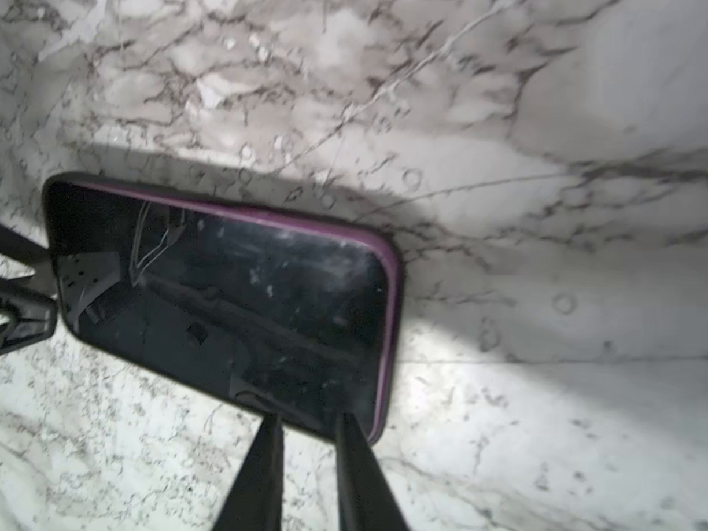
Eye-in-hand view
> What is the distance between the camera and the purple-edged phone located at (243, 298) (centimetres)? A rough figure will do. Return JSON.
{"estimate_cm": 14}
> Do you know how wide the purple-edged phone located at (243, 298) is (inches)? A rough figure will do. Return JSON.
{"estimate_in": 3}
